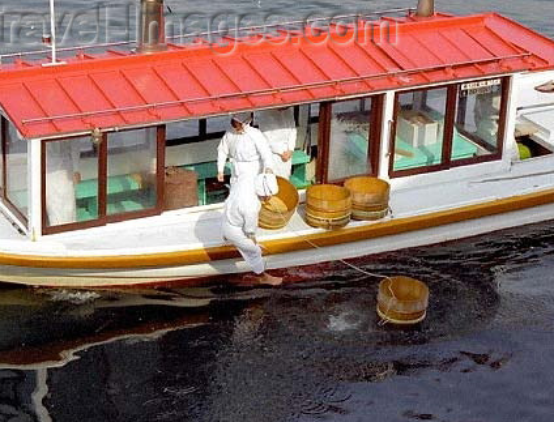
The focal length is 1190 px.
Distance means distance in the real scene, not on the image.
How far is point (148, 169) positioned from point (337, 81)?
2.74 m

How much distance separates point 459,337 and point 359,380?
1.67 m

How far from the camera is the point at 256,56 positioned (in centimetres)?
1596

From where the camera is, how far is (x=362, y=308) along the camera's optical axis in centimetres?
1524

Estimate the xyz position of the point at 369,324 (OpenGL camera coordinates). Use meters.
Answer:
(1.15, -1.42, -14.88)

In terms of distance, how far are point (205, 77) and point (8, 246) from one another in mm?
3303

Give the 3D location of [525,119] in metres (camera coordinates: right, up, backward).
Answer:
(3.89, 1.43, -18.51)

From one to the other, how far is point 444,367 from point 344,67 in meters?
4.43

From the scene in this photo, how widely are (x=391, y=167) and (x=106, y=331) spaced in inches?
182

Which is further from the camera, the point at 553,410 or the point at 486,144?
the point at 486,144

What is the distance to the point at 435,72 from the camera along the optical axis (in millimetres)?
16269

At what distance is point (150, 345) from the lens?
14.4 m

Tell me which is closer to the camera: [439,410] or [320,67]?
[439,410]

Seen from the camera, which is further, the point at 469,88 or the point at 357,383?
the point at 469,88

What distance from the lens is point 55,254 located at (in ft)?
47.1

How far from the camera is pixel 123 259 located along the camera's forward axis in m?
14.6

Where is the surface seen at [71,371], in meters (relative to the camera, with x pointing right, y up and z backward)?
(-2.37, -1.85, -13.81)

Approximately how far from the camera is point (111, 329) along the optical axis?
14618 mm

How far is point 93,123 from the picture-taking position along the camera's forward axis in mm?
14305

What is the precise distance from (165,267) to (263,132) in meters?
2.36

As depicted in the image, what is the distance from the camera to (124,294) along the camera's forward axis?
15262mm
